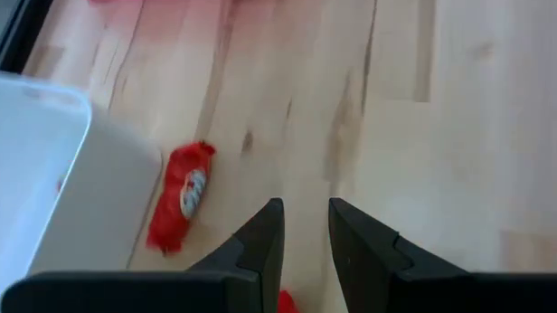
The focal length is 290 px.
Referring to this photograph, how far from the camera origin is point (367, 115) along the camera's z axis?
0.692 ft

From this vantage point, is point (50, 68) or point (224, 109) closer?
point (224, 109)

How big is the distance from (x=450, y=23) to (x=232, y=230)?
220 millimetres

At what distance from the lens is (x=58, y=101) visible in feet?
0.689

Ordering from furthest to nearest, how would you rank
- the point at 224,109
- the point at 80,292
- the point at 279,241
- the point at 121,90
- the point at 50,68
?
the point at 50,68 → the point at 121,90 → the point at 224,109 → the point at 279,241 → the point at 80,292

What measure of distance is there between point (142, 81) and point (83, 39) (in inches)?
4.03

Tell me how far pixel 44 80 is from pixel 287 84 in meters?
0.260

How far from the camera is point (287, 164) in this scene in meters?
0.215

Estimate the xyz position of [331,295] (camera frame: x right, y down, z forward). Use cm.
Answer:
(3.4, 8.8, 18.4)

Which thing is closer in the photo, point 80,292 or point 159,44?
point 80,292

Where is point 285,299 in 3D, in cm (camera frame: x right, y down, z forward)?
(0.4, 8.9, 18.1)

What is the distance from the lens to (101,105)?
0.904 ft

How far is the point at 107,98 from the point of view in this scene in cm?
27.6

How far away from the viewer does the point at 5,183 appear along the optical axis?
0.241 meters

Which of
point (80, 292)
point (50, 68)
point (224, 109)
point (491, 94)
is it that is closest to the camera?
point (80, 292)

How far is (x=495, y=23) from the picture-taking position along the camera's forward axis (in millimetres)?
206

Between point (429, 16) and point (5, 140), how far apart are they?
34.7cm

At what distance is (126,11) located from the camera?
0.994ft

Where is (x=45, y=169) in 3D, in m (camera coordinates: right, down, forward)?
(-0.210, 0.012, 0.262)

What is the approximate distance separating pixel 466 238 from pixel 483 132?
0.070 metres

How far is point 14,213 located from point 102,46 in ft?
0.569

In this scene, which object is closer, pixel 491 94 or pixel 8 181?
pixel 491 94

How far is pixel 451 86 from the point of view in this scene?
0.663 feet
